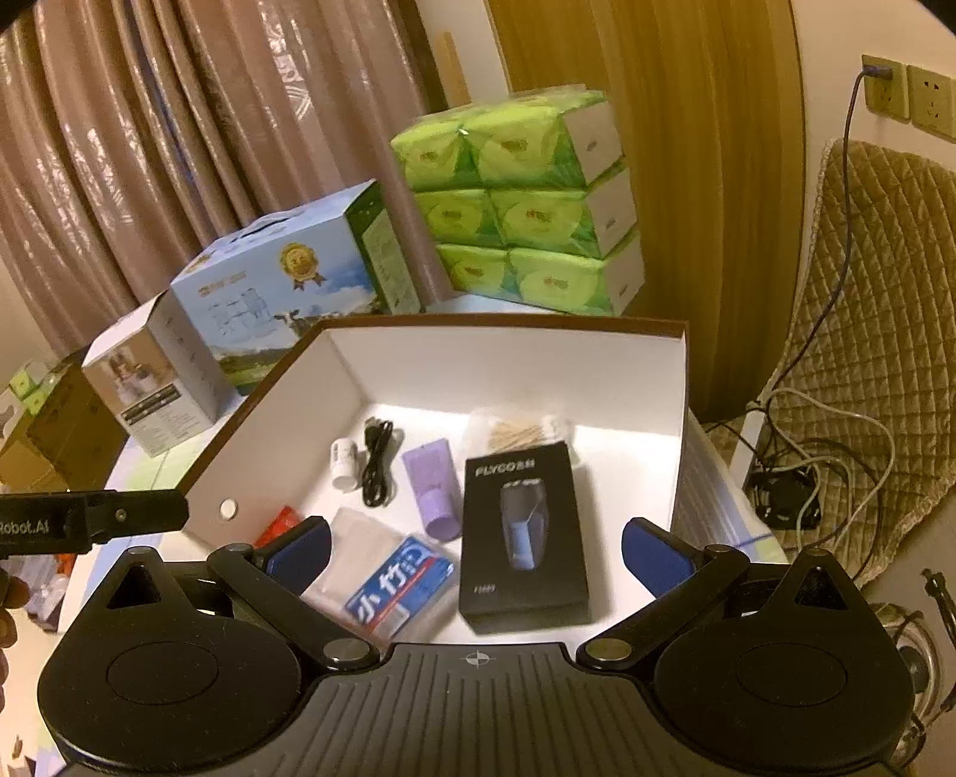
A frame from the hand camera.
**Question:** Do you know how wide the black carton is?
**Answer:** 77 mm

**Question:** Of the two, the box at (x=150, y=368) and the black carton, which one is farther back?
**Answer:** the box

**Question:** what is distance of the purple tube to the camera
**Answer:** 383 mm

